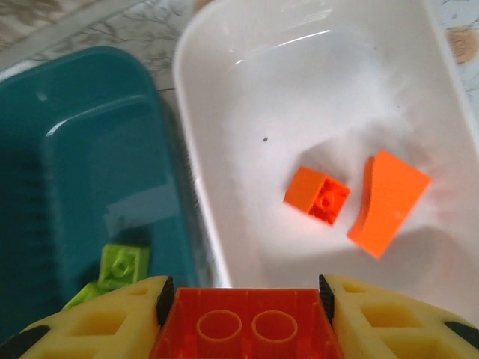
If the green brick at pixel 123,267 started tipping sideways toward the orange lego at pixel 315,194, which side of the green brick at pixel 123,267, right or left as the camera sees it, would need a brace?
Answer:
Right
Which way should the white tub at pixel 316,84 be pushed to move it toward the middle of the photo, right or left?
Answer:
Left
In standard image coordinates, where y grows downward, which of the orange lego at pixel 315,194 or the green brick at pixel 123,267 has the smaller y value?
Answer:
The orange lego
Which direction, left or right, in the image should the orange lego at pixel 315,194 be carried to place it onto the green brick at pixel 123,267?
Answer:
Left
